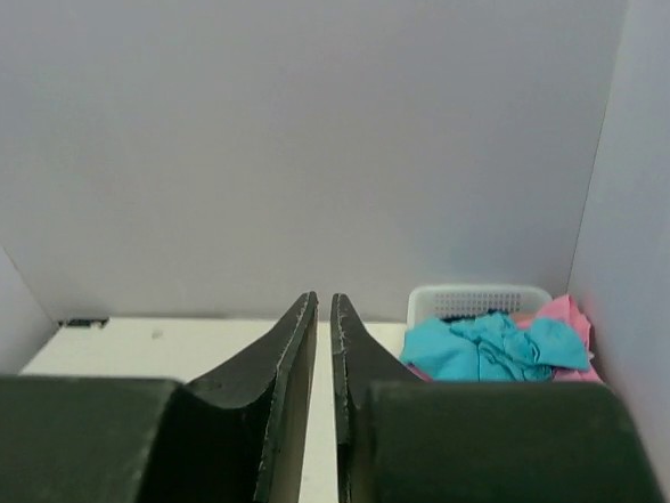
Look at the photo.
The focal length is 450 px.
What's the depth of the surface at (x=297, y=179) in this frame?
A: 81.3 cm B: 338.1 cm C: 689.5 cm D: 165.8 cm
A: 81.3 cm
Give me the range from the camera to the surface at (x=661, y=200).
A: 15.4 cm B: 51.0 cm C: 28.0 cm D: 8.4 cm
B: 51.0 cm
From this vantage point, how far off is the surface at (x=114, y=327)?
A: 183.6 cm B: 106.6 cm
B: 106.6 cm
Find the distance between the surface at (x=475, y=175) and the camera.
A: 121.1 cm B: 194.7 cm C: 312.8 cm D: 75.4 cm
D: 75.4 cm
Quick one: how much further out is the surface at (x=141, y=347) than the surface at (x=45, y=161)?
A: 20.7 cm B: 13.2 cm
B: 13.2 cm
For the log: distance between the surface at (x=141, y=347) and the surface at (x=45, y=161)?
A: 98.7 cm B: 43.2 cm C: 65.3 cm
B: 43.2 cm
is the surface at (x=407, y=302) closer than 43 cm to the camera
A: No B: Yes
A: No
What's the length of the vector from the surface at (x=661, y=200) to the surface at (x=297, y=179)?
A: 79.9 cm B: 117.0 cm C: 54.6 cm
C: 54.6 cm
